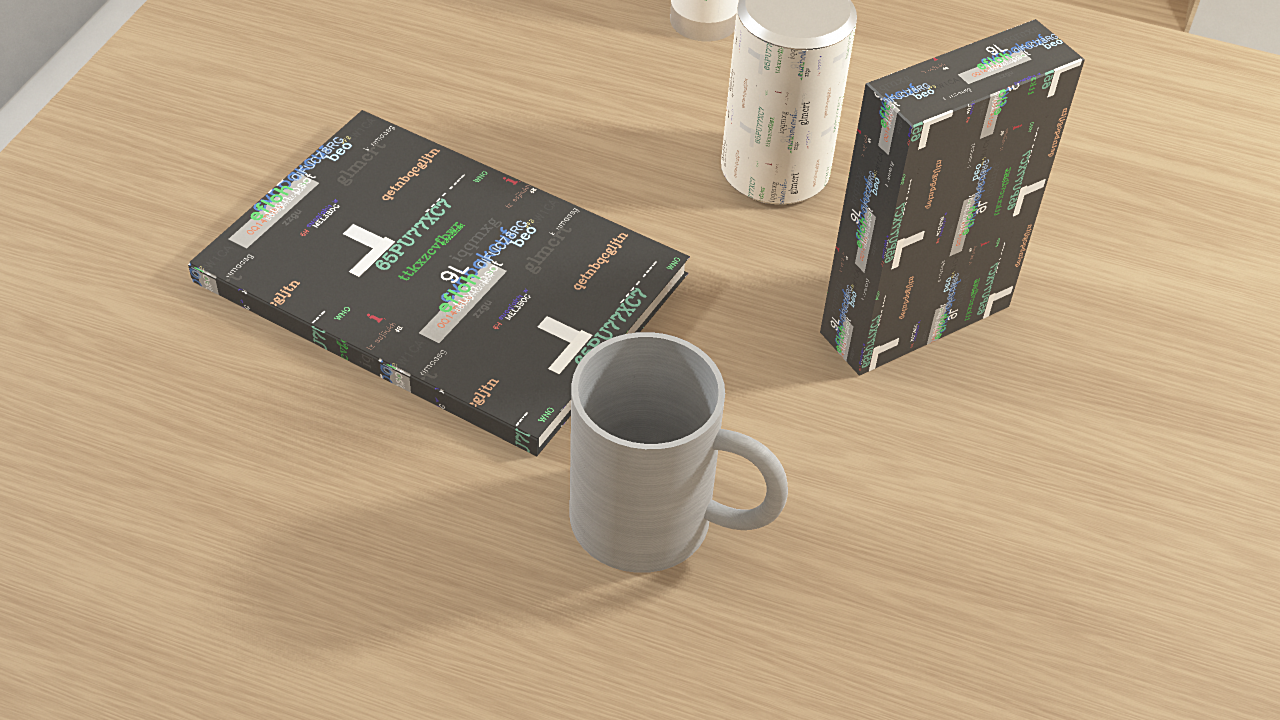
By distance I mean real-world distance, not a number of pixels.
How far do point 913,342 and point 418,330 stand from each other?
26.7 centimetres

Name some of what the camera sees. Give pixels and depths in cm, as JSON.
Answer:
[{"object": "box", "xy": [945, 191], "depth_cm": 80.0}, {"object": "can", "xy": [786, 96], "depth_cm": 90.1}]

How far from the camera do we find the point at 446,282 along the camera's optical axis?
893 millimetres

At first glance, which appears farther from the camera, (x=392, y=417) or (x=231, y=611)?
(x=392, y=417)

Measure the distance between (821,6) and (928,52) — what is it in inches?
7.75

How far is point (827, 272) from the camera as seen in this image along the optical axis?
3.054 feet

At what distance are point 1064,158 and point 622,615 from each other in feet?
1.419

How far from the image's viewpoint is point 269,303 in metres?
0.878

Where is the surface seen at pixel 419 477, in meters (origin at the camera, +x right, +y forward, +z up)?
(-0.111, 0.822, -0.059)

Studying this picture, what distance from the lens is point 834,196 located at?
3.194 ft

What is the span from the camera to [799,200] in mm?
962

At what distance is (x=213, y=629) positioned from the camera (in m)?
0.759

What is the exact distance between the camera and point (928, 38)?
1.080 meters

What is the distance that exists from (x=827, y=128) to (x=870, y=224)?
13.5 cm

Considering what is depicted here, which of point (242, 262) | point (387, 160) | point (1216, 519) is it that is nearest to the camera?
point (1216, 519)

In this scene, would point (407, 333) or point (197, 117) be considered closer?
point (407, 333)

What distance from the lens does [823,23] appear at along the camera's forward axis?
885mm

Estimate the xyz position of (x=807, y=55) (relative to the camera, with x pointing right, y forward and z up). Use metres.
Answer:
(0.090, 0.879, 0.164)
